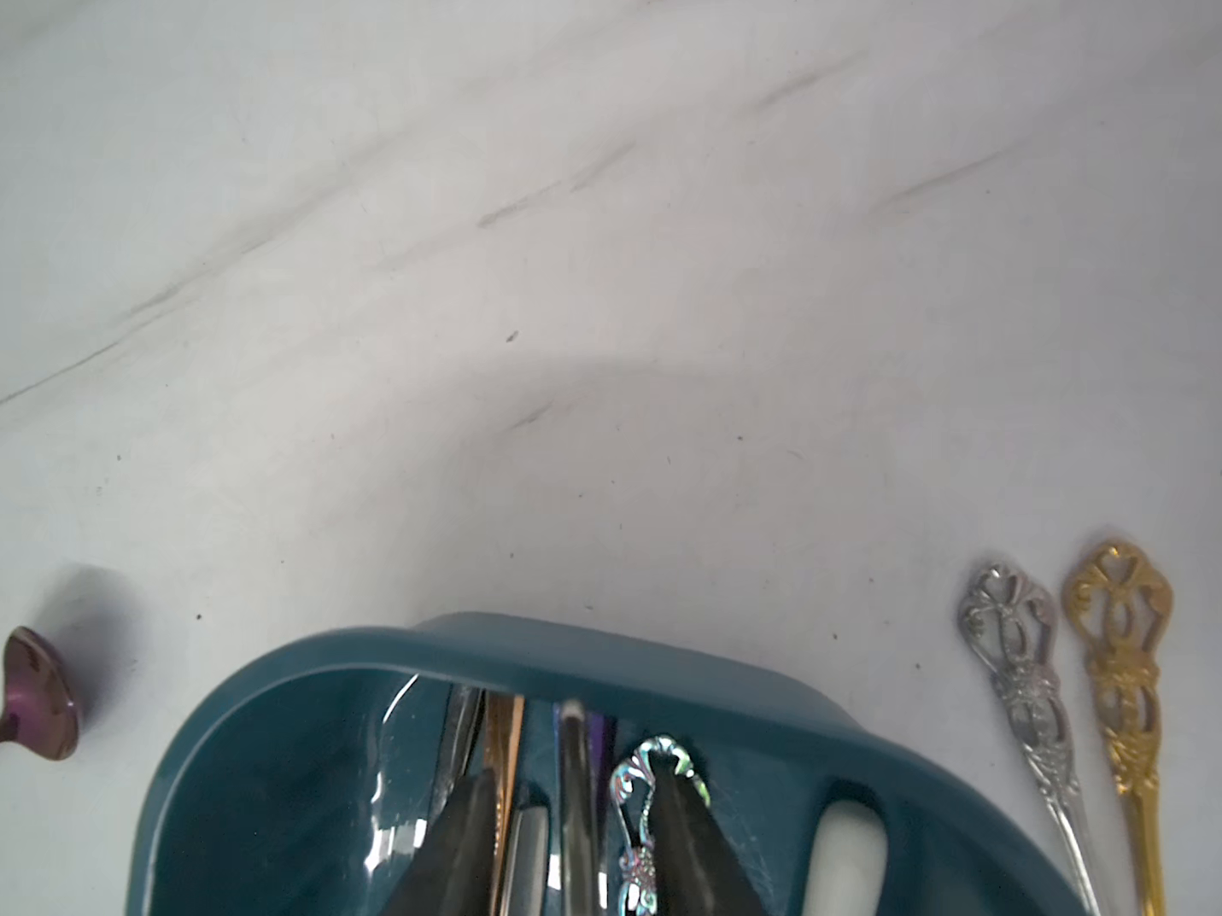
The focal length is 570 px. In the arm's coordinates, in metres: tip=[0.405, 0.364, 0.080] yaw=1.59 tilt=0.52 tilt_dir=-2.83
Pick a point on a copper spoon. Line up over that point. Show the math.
Copper spoon: at (40, 705)
Going straight down, the gripper lands at: (612, 688)
Offset right in the picture ≈ -0.173 m
Offset up in the picture ≈ -0.013 m
Picture right, in the arm's axes = (cos(yaw), sin(yaw)) = (cos(1.59), sin(1.59)) = (-0.019, 1.000)
Picture up, in the arm's axes = (-sin(yaw), cos(yaw)) = (-1.000, -0.019)
Move = offset right × picture right + offset up × picture up = -0.173 × (-0.019, 1.000) + (-0.013) × (-1.000, -0.019) = (0.016, -0.173) m
New position = tip + move = (0.405, 0.364) + (0.016, -0.173) = (0.421, 0.191) m
Distance to move = √(0.016² + (-0.173)²) = 0.174 m
Lined up before the move (within 0.02 m)? 0.174 ≥ 0.02, so no
